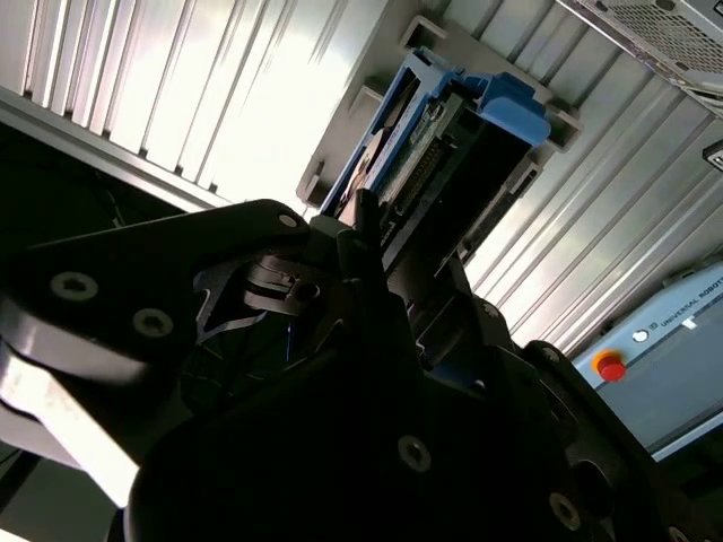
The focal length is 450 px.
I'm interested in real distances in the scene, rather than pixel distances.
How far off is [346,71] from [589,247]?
1.062ft

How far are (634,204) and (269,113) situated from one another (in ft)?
1.282

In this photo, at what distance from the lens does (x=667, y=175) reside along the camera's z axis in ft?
1.487

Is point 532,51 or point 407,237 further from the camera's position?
point 532,51

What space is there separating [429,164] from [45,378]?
109 millimetres

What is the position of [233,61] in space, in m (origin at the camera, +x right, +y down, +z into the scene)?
(-0.119, -0.195, 0.418)

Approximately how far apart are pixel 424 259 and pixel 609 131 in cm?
39.1

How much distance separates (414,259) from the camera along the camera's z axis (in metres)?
0.143

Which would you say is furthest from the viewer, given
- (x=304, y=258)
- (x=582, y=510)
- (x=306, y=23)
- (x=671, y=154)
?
(x=671, y=154)

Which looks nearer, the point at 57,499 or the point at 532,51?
the point at 532,51

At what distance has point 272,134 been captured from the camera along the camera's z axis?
451mm

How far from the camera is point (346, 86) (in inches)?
16.74

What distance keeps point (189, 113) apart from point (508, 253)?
0.371m

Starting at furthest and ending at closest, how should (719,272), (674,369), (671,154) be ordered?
(674,369) > (719,272) > (671,154)

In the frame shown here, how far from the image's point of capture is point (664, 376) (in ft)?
1.795

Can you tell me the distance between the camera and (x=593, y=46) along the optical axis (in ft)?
1.307

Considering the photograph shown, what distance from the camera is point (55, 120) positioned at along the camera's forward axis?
1.485 feet

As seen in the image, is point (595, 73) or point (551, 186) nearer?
point (595, 73)

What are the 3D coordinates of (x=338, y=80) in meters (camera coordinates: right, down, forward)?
(-0.021, -0.178, 0.422)

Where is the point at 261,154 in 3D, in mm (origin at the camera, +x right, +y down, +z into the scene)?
(-102, -119, 462)

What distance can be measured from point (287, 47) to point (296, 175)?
12.2 centimetres

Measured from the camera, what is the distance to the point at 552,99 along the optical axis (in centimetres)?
41.7

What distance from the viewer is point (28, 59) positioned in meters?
0.425
